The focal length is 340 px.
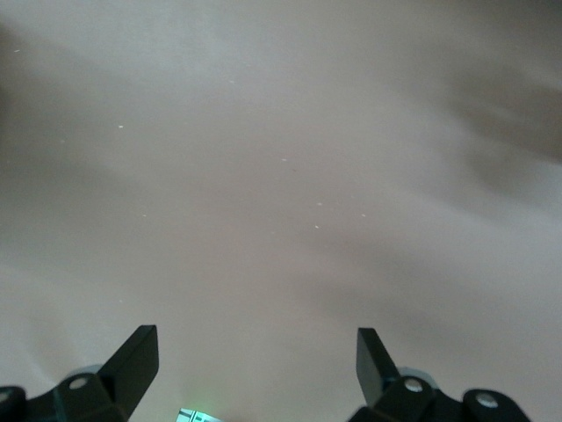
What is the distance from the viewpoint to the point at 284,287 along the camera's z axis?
1.915ft

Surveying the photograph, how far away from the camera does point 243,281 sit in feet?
1.922

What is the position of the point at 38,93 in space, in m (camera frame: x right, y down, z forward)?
(-0.387, -0.188, 0.532)

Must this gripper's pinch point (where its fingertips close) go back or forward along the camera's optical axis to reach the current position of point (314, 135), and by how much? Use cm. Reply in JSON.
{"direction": "forward", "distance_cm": 35.9}

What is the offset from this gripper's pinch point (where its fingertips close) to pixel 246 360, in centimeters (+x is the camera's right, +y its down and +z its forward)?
(-5.7, 21.3, 45.9)

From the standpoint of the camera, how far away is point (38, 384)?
664mm

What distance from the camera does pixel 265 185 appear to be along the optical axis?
545mm

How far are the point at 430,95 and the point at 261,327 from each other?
469 mm

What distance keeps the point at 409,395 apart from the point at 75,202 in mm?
614

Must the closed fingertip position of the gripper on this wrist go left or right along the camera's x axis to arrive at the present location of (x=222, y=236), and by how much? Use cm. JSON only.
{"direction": "left", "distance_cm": 9.1}

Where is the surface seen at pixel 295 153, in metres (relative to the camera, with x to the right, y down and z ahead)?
(0.019, -0.092, 0.530)

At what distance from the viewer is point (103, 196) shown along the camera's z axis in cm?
56.6

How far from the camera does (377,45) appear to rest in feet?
1.599

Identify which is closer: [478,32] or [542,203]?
[478,32]

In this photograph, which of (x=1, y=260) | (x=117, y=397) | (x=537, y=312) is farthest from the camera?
(x=1, y=260)

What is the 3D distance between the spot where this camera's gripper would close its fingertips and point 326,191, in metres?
0.397

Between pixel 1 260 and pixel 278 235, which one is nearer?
pixel 278 235

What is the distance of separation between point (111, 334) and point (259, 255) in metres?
0.324

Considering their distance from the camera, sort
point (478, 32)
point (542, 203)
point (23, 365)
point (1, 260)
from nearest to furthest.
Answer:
point (478, 32)
point (542, 203)
point (1, 260)
point (23, 365)

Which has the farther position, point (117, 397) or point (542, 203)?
point (542, 203)

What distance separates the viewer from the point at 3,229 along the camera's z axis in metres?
0.590

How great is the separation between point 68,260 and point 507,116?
0.754 m

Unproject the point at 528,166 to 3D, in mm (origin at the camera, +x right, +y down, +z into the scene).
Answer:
(373, -70, 512)

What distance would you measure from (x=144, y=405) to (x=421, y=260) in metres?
0.592

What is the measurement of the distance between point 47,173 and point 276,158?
1.257 ft

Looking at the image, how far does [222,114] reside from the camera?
1.718 ft

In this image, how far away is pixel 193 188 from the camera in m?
0.553
